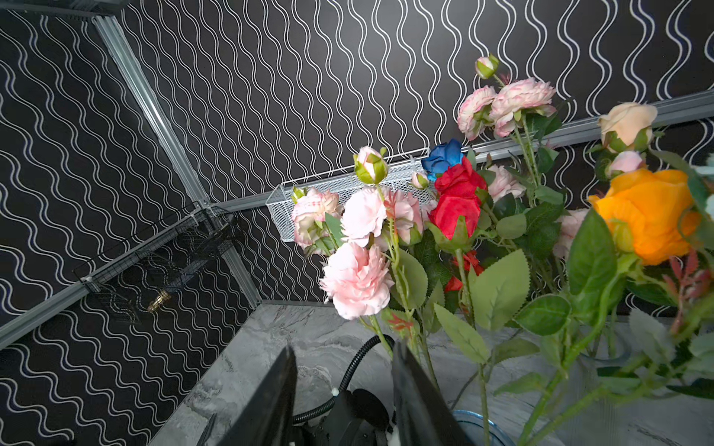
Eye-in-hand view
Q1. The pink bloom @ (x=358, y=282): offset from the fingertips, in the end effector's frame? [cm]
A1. Move 1.5 centimetres right, 6.6 centimetres down and 11.7 centimetres forward.

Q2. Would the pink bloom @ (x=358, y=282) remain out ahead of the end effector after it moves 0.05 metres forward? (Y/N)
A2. Y.

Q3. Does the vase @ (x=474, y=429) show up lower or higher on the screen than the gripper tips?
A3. The vase @ (x=474, y=429) is lower in the image.

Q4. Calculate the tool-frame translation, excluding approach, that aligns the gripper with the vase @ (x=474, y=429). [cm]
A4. Aligning the claw with the vase @ (x=474, y=429) in the tool frame takes 14.8 centimetres right and 23.6 centimetres down.

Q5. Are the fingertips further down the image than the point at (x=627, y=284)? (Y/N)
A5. Y.

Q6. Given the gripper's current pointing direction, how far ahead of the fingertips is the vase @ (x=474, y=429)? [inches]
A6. I'd say 3.3 inches.

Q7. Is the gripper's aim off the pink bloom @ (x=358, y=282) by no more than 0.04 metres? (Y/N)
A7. N.

